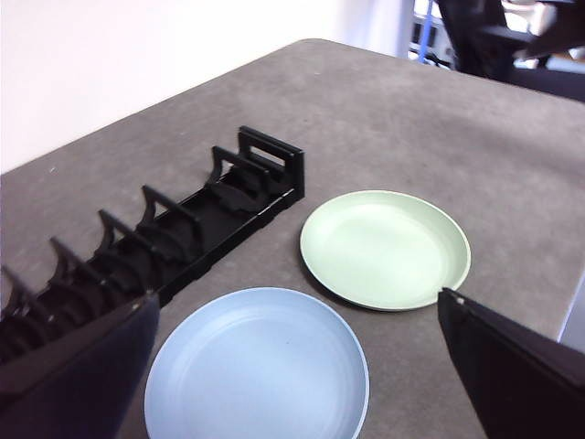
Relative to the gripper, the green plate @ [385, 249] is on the right.
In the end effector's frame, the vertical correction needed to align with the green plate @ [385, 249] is 145mm down.
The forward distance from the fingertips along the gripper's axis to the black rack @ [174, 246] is 349mm.
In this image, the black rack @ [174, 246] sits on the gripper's left.
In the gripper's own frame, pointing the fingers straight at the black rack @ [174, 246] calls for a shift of 153mm left and 136mm down.
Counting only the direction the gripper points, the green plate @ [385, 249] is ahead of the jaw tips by 360mm.
